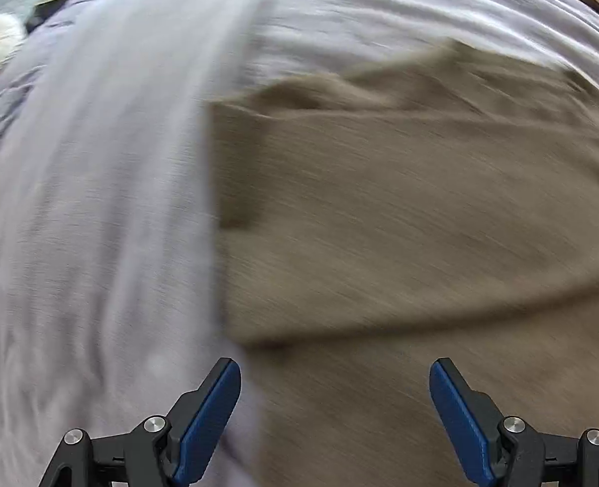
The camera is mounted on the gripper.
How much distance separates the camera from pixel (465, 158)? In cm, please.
18.3 centimeters
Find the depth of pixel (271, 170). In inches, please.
7.5 inches
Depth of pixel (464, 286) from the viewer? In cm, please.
15.6 centimeters
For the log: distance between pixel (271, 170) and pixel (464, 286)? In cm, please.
13.5 centimeters
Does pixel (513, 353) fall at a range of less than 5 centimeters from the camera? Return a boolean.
False
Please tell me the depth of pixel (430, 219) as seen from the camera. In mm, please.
174 millimeters
